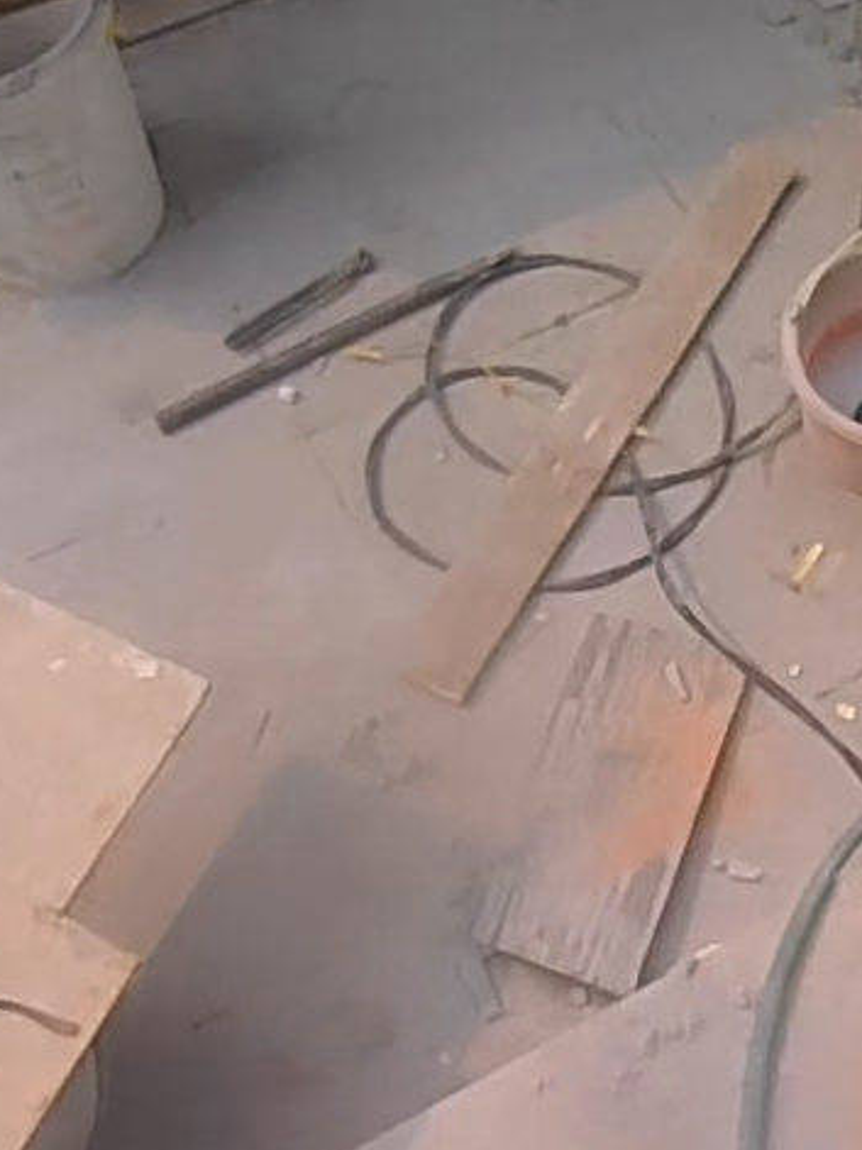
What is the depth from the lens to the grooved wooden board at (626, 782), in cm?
146.9
